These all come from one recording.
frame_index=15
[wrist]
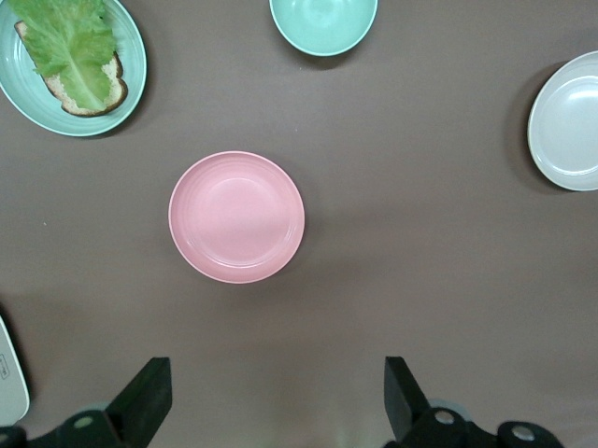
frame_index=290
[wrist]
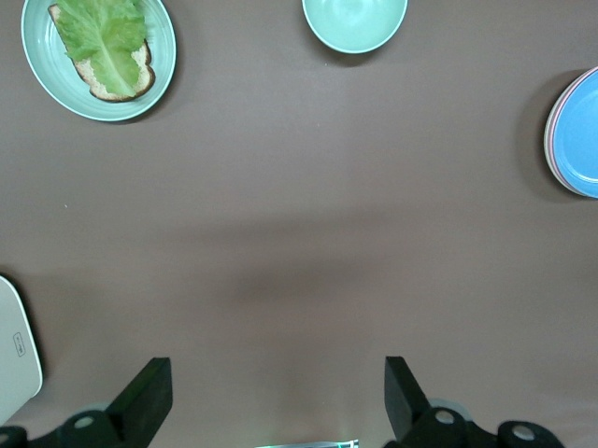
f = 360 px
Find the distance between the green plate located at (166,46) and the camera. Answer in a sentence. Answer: I'd estimate 0.496m.
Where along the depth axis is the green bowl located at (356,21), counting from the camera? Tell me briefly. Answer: 0.493m or so.
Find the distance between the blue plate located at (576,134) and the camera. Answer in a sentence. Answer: Its depth is about 0.546m.
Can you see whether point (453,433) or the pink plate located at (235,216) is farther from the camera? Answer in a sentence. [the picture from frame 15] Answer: It would be the pink plate located at (235,216).
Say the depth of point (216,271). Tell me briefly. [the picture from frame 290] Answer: About 0.585m from the camera.
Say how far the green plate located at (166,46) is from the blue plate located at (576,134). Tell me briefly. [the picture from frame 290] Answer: About 0.617m apart.
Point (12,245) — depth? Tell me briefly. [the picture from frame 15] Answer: 0.549m.
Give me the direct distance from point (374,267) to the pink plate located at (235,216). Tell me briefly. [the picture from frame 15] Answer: Just about 0.233m.
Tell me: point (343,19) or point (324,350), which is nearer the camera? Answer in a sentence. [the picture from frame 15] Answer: I'd say point (343,19).
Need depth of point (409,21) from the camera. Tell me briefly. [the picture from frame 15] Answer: 0.501m from the camera.
